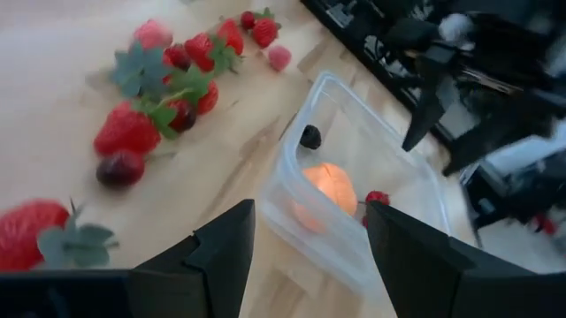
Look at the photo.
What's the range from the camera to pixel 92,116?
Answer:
0.175 metres
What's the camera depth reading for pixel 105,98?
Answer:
0.187 metres
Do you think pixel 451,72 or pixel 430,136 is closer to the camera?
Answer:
Pixel 451,72
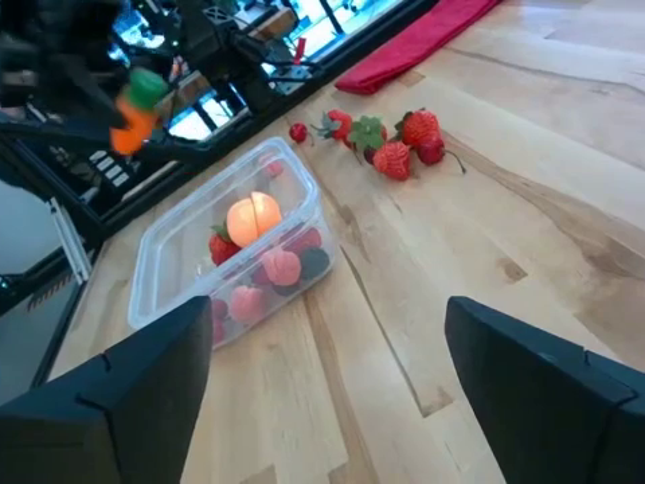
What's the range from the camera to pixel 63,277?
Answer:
0.695 metres
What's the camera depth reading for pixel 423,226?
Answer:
0.322 metres
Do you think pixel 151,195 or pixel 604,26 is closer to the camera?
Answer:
Pixel 604,26
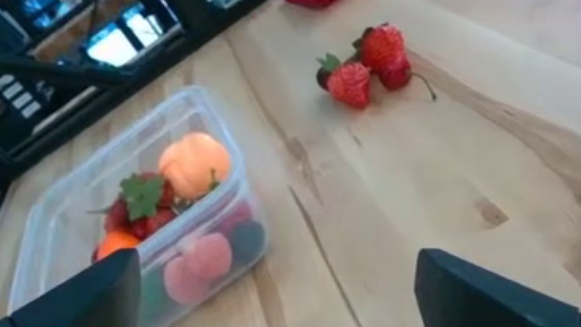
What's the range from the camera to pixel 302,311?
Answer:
0.269 metres
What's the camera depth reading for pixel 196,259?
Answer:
0.291 metres
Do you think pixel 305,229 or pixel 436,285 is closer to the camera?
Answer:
Pixel 436,285
